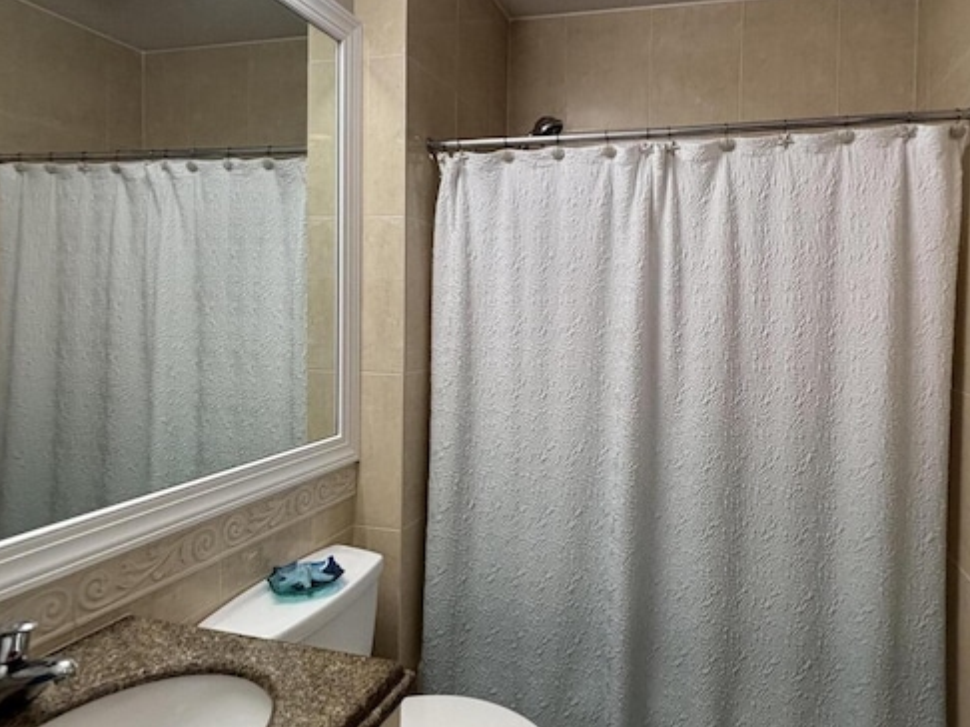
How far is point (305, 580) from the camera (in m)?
1.328
